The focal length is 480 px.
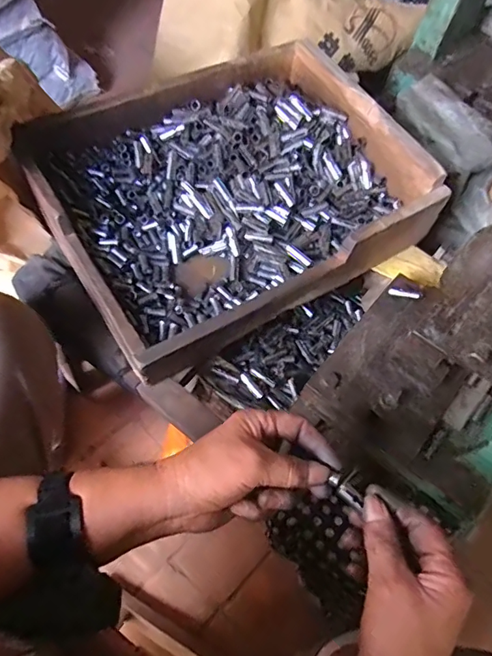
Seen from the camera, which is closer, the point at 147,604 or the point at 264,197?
the point at 264,197

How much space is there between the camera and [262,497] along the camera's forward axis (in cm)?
35.3

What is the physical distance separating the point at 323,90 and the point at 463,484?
1.799ft

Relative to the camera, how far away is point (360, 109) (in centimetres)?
65.1

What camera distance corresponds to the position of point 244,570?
2.626 ft

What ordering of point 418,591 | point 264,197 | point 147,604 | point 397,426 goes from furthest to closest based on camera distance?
point 147,604, point 264,197, point 397,426, point 418,591

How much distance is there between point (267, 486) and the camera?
354 mm

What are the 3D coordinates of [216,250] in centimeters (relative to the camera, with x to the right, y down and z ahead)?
(-3.9, -10.2, 63.5)

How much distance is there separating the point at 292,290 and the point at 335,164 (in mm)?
208

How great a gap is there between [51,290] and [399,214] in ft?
1.45

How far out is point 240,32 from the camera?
2.851ft

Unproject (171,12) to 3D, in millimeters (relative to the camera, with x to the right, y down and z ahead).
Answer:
(-134, -569, 884)

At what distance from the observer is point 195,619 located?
0.77 meters

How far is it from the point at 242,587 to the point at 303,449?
0.52 metres

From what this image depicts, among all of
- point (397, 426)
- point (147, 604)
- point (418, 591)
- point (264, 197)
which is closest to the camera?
point (418, 591)

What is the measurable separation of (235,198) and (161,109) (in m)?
0.17

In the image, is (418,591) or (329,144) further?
(329,144)

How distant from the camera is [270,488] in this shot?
0.35 metres

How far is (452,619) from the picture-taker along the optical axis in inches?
11.72

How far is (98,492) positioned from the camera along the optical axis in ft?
1.07

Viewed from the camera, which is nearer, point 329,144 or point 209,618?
point 329,144

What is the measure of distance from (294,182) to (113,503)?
1.579ft

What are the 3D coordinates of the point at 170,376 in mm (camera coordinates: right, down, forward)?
(-91, 58, 580)
